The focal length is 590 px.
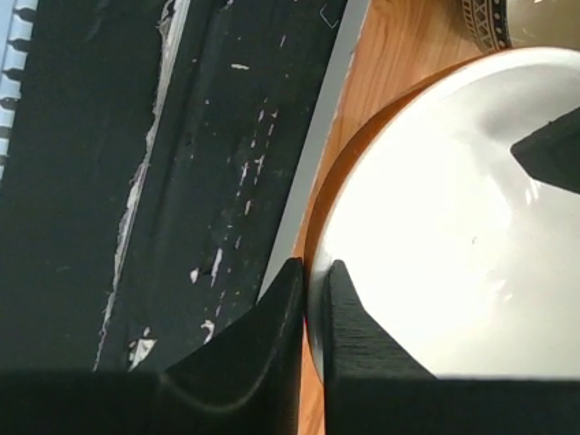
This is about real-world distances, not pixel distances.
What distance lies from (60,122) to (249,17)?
0.302 ft

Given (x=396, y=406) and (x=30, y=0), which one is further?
(x=30, y=0)

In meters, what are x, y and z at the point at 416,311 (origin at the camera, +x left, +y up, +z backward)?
(-0.040, -0.029, -0.181)

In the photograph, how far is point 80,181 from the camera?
24.6cm

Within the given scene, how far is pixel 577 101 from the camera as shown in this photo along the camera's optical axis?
0.499 ft

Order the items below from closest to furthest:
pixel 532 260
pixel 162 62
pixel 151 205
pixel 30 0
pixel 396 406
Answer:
pixel 396 406 → pixel 532 260 → pixel 30 0 → pixel 162 62 → pixel 151 205

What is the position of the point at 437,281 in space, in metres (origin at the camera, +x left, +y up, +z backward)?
(-0.047, -0.020, -0.183)

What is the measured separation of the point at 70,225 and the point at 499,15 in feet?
0.70

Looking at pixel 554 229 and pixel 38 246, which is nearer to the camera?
pixel 554 229

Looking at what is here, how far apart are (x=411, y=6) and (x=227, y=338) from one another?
264 mm

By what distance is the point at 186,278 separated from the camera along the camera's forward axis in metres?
0.30

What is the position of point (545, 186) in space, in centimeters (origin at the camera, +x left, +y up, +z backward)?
(-8.2, 1.0, -18.3)

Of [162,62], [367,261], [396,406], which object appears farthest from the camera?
[162,62]

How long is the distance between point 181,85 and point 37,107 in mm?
58

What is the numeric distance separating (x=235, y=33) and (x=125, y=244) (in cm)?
10.6

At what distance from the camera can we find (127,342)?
0.29 meters

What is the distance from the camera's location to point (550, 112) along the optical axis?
0.520 feet

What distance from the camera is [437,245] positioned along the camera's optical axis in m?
0.18

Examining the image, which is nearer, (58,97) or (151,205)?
(58,97)

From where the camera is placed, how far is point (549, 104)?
154mm

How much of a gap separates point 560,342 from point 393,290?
59 millimetres

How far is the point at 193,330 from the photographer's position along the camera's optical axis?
1.025ft

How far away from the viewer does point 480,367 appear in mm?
185
